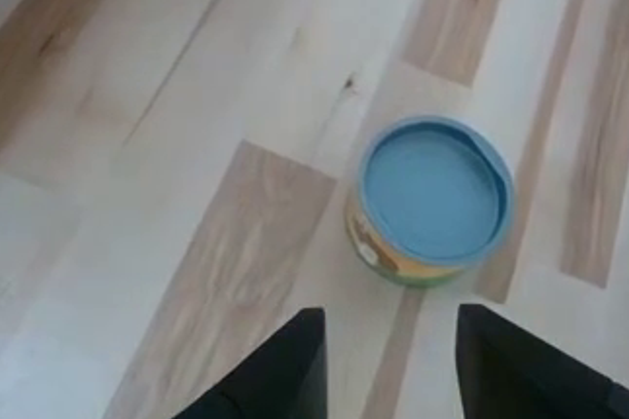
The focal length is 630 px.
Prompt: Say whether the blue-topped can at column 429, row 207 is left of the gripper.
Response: No

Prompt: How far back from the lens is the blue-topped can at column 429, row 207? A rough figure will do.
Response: 26 centimeters

